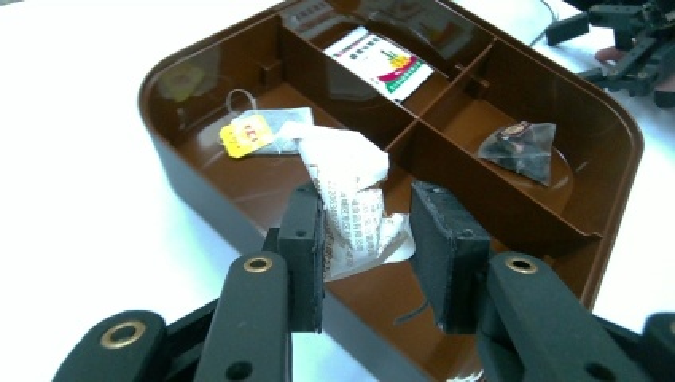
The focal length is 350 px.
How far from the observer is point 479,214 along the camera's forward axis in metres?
0.235

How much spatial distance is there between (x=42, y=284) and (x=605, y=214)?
31.6 cm

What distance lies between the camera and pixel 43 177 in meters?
0.210

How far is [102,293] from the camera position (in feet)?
0.604

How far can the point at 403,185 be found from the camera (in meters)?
0.251

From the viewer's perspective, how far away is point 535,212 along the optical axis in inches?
8.11

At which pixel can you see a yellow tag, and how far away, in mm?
(245, 134), 240 mm

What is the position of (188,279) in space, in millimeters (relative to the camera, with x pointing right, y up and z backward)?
(-85, -50, -195)

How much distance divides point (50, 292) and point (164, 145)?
0.331ft

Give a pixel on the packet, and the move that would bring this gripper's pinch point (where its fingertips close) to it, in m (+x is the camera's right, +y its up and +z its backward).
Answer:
(351,198), offset (-0.006, 0.006, 0.019)

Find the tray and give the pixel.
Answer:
[159,120]

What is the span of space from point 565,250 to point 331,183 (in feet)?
0.605

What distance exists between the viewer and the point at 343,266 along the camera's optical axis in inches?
3.87

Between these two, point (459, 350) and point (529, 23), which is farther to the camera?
point (529, 23)

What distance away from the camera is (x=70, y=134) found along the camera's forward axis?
228 mm

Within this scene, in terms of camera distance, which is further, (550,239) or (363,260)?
(550,239)

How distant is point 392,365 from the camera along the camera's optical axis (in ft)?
0.494

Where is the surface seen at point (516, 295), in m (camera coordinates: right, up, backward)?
(0.031, -0.018, -0.060)

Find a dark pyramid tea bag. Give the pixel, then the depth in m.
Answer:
[522, 147], 0.258 m

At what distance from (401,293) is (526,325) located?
161mm

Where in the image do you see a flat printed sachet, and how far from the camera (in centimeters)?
[382, 62], 30.4 centimeters

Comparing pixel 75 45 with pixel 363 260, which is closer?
pixel 363 260
